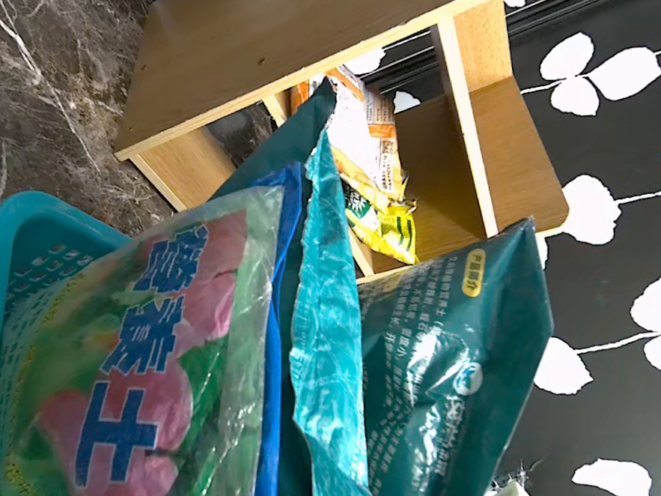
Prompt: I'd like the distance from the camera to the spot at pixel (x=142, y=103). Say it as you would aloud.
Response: forty-nine centimetres

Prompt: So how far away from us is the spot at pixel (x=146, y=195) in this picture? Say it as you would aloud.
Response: fifty centimetres

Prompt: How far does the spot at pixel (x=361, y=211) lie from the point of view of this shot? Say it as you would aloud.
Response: fifty-eight centimetres

